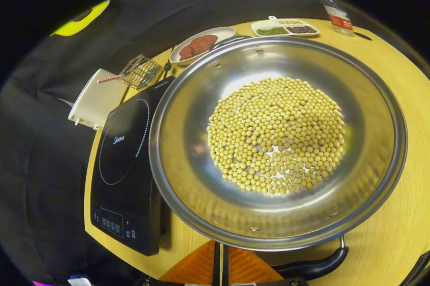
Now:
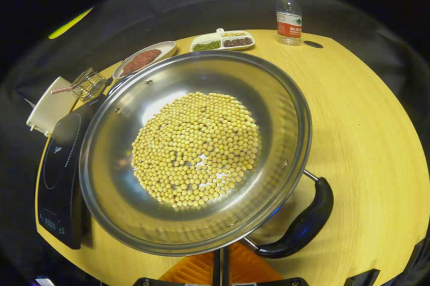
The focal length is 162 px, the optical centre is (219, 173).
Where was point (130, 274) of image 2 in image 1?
hidden
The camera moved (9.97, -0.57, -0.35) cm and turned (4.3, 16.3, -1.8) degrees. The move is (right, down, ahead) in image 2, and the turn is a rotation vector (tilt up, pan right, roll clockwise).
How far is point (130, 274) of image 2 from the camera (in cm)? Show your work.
Same point in image 1: hidden, so can't triangulate
Estimated depth ≈ 17.5 cm
